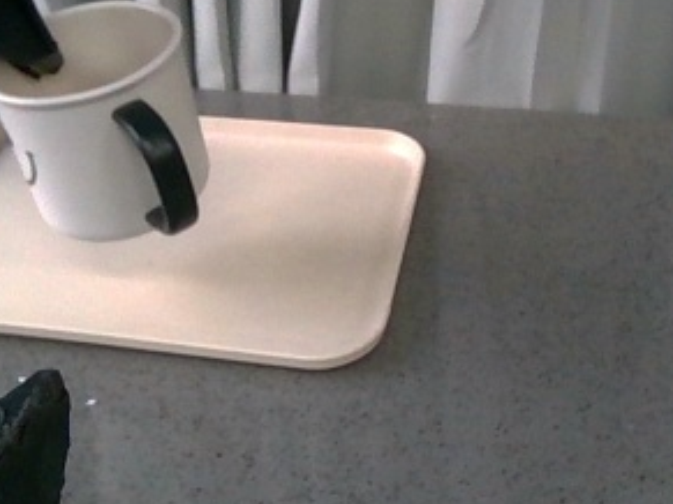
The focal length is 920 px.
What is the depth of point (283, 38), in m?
0.69
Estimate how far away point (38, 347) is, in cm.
46.5
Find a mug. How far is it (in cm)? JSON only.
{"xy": [105, 132], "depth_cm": 41.4}
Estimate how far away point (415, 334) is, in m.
0.47
